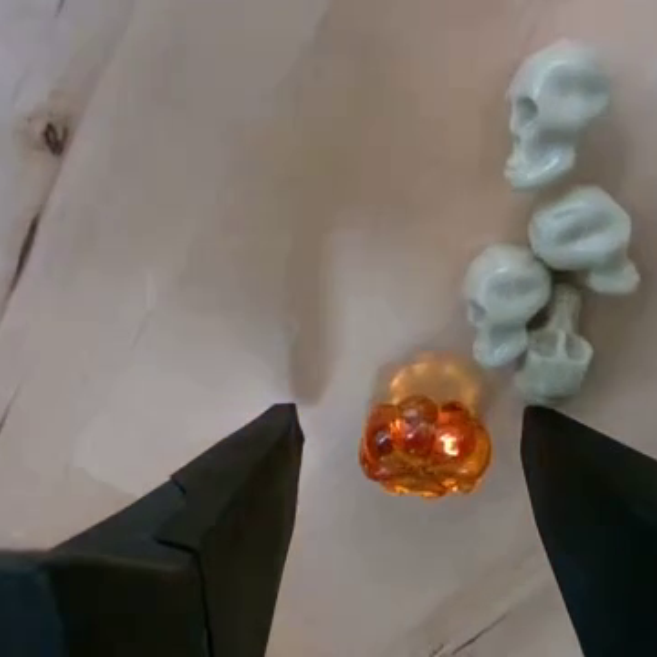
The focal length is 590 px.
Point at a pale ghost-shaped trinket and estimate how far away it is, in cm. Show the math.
Position in the image: (557, 92)
Edge pixels: (507, 91), (580, 134)
Span in pixels = √((580 - 507)² + (134 - 91)²) = 85 px
Actual span ≈ 1.2 cm
Depth = focal length · actual span / span in pixels = 590 · 1.2 / 85 = 8.3 cm
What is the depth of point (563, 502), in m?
0.089
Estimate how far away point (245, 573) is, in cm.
7.2
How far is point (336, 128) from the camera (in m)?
0.088
